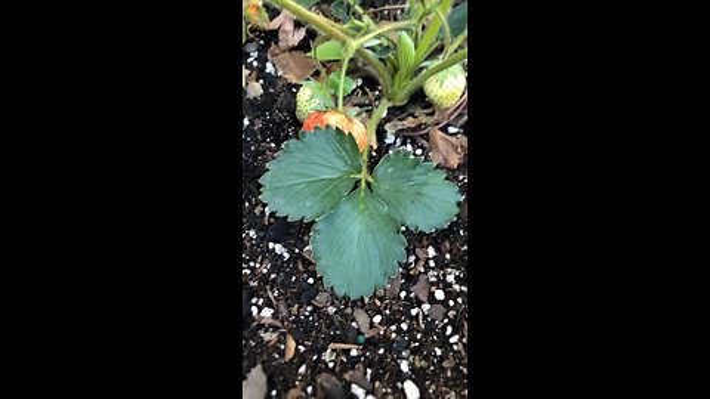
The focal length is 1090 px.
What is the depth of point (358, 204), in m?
0.433
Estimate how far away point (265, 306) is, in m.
0.479
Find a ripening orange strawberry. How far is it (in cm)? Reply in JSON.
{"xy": [337, 123], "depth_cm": 45.8}
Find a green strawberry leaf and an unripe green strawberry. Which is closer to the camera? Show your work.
Green strawberry leaf: at (357, 246), depth ≈ 42.8 cm
Unripe green strawberry: at (445, 87), depth ≈ 50.6 cm
Comparison: 42.8 < 50.6
Answer: green strawberry leaf
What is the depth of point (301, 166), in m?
0.434
